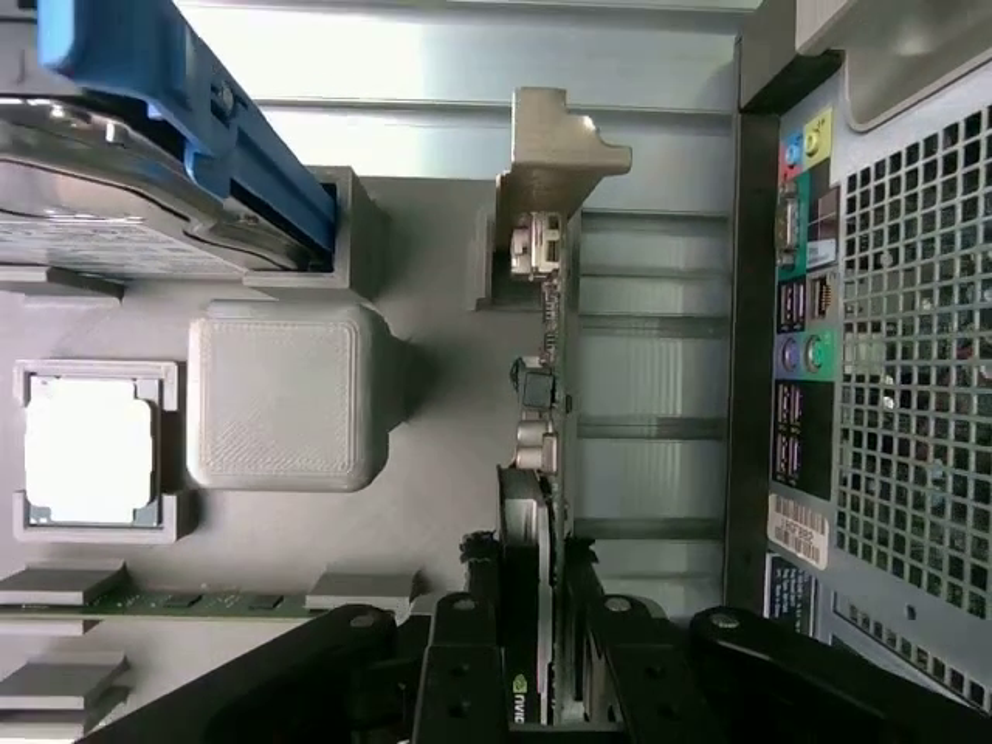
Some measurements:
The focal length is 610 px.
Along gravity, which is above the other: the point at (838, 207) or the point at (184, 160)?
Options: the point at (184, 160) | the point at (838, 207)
the point at (184, 160)
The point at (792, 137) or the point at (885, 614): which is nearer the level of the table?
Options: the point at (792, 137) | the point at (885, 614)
the point at (792, 137)
